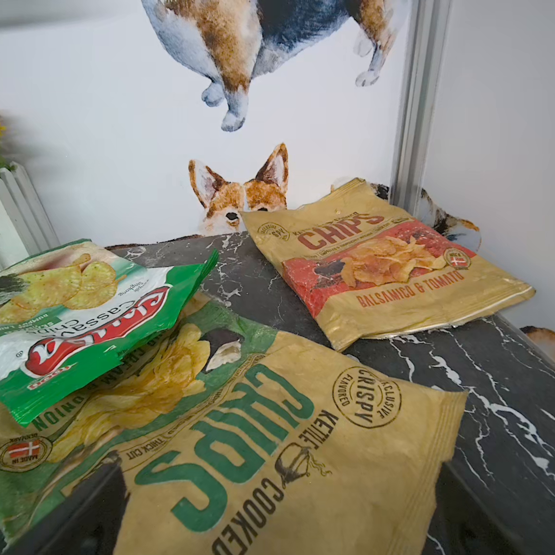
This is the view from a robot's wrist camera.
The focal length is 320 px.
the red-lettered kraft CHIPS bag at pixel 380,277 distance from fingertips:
26.9 centimetres.
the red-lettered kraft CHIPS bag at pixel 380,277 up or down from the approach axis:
Down.
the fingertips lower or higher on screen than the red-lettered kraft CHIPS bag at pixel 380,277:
Lower.
